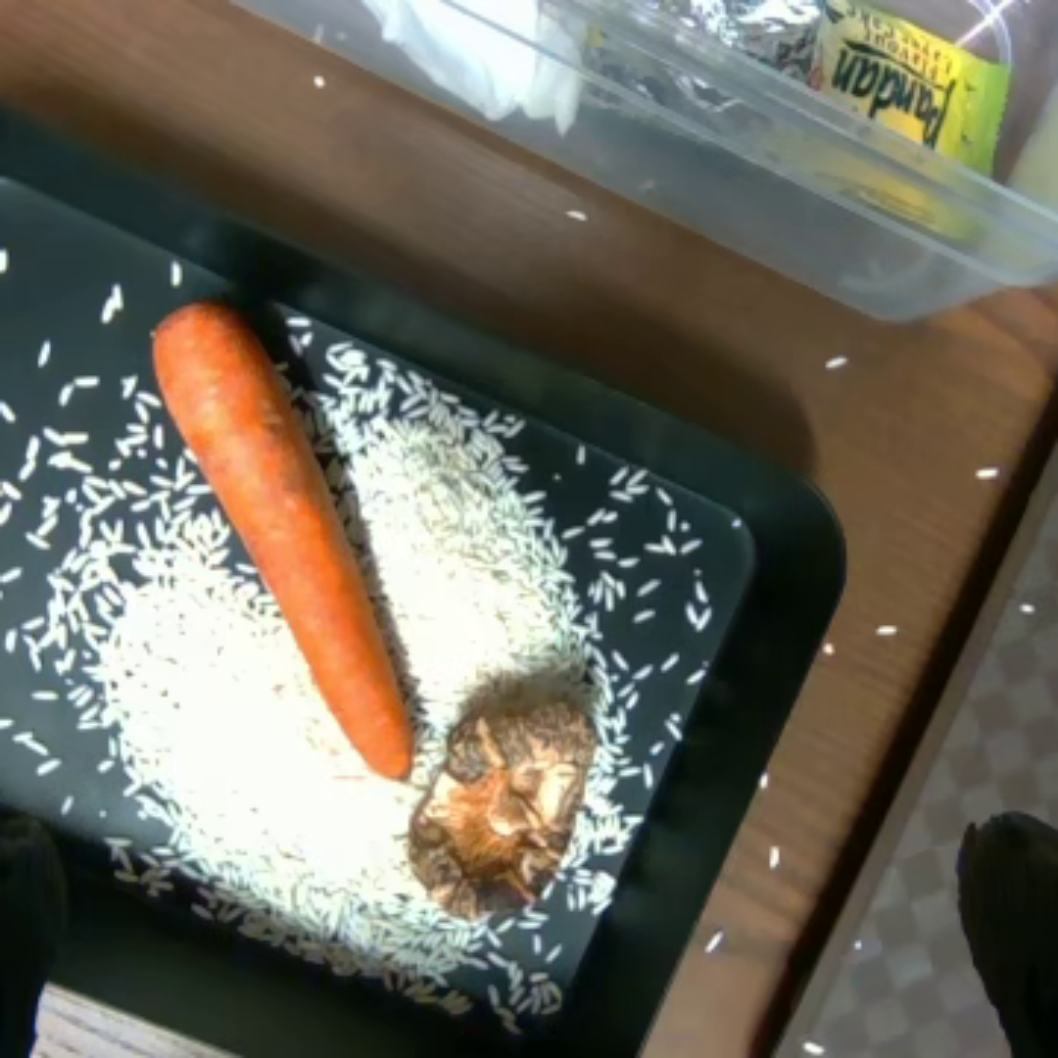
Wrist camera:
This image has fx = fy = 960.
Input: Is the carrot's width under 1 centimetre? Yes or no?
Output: No.
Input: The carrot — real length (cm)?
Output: Approximately 13.4 centimetres.
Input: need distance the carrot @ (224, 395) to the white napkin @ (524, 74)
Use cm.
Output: Approximately 10.7 centimetres.
